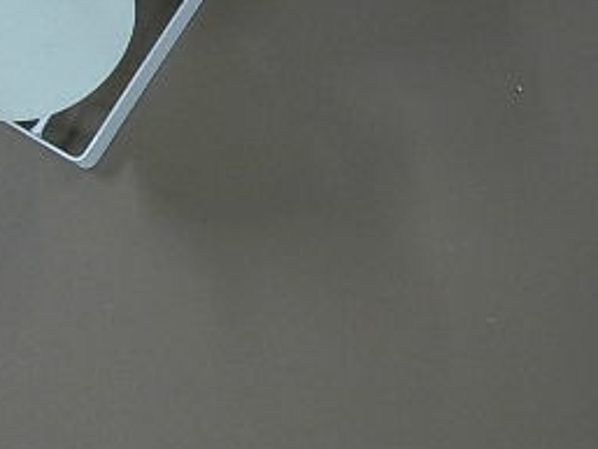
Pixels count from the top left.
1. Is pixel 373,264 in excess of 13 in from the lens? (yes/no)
Yes
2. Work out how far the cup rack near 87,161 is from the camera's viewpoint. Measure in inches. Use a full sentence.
The camera is separated from the cup rack near 87,161 by 18.5 in.
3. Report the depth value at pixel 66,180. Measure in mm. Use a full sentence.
The distance from the camera to pixel 66,180 is 473 mm.
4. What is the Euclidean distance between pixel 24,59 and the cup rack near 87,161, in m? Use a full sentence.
distance from pixel 24,59 to the cup rack near 87,161 is roughly 0.114 m
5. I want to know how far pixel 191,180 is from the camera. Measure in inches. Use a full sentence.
Pixel 191,180 sits 18.3 in from the camera.
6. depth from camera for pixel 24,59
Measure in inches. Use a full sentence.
In camera coordinates, pixel 24,59 has a depth of 14.1 in.
